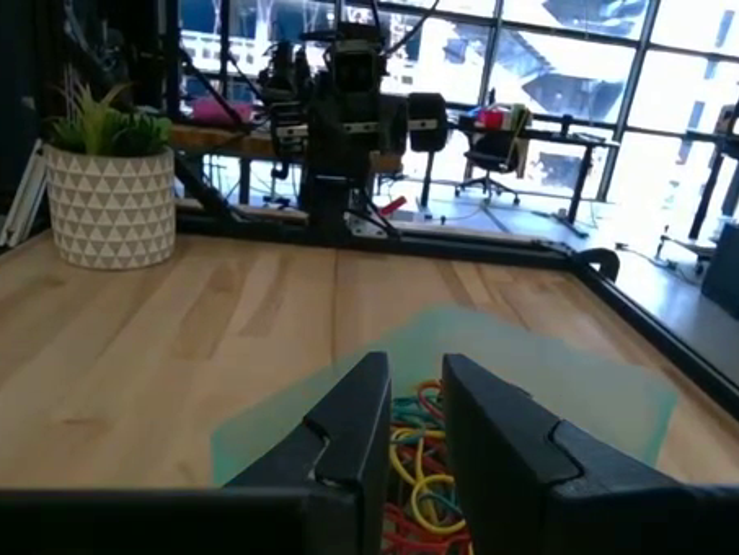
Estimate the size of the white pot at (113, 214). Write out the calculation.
True span ≈ 11.8 cm
Edges: (110, 157), (110, 268)
Span in pixels = 268 - 157 = 111 px
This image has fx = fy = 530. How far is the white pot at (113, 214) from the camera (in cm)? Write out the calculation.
Depth = focal length × true span / span in pixels = 530 × 11.8 / 111 = 56.3 cm
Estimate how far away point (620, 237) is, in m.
4.310
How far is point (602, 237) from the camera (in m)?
4.247
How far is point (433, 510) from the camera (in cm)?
28.6
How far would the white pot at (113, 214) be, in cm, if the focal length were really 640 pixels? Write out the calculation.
Depth = focal length × true span / span in pixels = 640 × 11.8 / 111 = 68.0 cm
